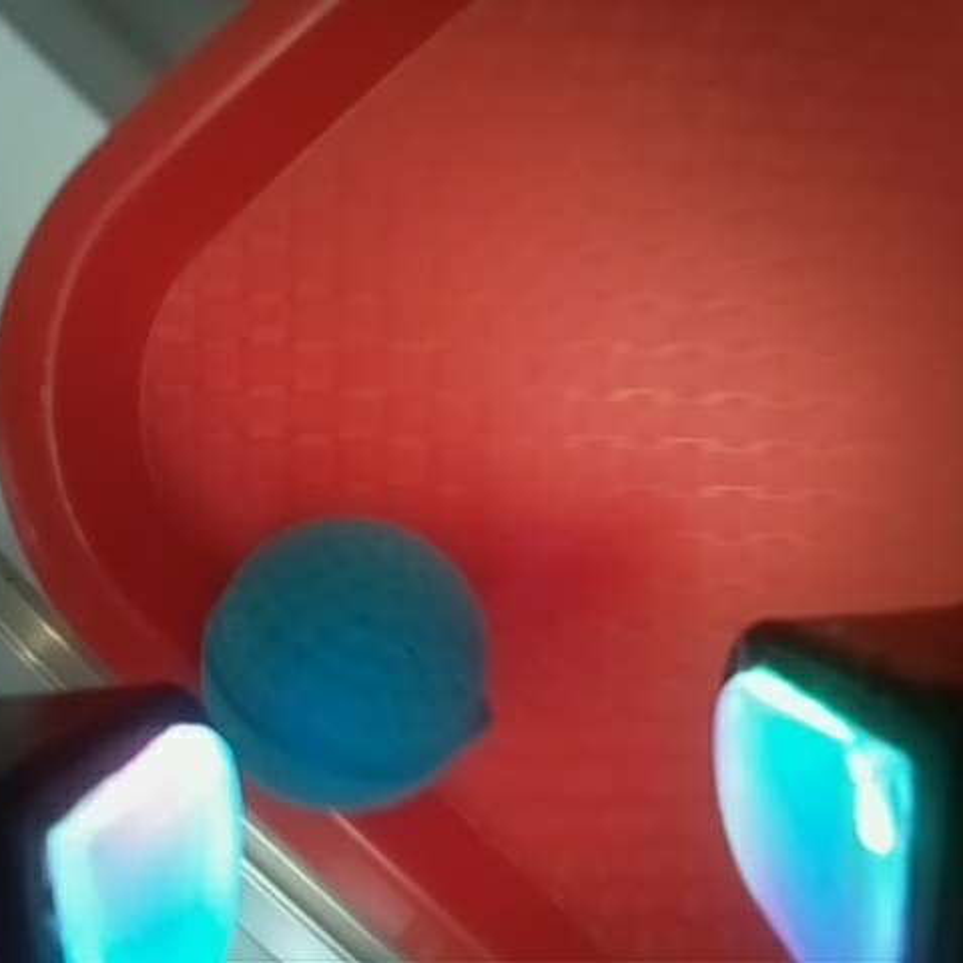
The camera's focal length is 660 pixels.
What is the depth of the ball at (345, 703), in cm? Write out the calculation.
True span ≈ 3.6 cm
Opposite edges: (345, 520), (345, 809)
Span in pixels = 809 − 520 = 289 px
Depth = focal length × true span ÷ span in pixels = 660 × 3.6 ÷ 289 = 8.2 cm
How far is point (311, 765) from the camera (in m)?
0.078
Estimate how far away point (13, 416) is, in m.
0.095
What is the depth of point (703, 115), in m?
0.114
